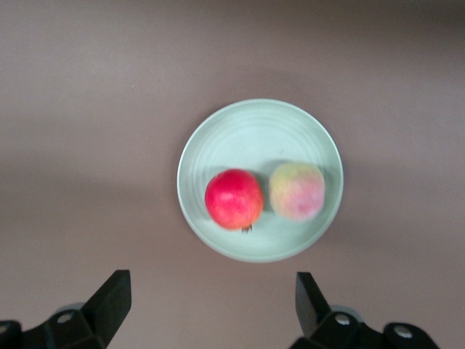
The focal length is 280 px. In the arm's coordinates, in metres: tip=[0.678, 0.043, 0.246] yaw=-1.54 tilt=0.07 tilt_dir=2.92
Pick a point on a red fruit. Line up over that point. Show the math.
Red fruit: pixel (233, 192)
Where the gripper would land: (226, 199)
Error right in the image ≈ 0.009 m
Error up in the image ≈ 0.009 m
Image right, in the arm's axes = (cos(yaw), sin(yaw)) = (cos(-1.54), sin(-1.54)) = (0.031, -1.000)
Image up, in the arm's axes = (-sin(yaw), cos(yaw)) = (1.000, 0.031)
Move = error right × image right + error up × image up = 0.009 × (0.031, -1.000) + 0.009 × (1.000, 0.031) = (0.009, -0.009) m
Target = tip + move = (0.678, 0.043) + (0.009, -0.009) = (0.687, 0.034) m
Length of the move = √(0.009² + (-0.009)²) = 0.013 m
Already lined up (within 0.02 m)? 0.013 < 0.02, so yes
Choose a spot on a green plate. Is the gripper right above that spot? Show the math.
Green plate: pixel (252, 134)
Where the gripper would land: (226, 199)
Error right in the image ≈ 0.035 m
Error up in the image ≈ 0.073 m
Image right, in the arm's axes = (cos(yaw), sin(yaw)) = (cos(-1.54), sin(-1.54)) = (0.031, -1.000)
Image up, in the arm's axes = (-sin(yaw), cos(yaw)) = (1.000, 0.031)
Move = error right × image right + error up × image up = 0.035 × (0.031, -1.000) + 0.073 × (1.000, 0.031) = (0.074, -0.033) m
Target = tip + move = (0.678, 0.043) + (0.074, -0.033) = (0.752, 0.010) m
Length of the move = √(0.074² + (-0.033)²) = 0.081 m
Lined up (within 0.02 m)? 0.081 ≥ 0.02, so no
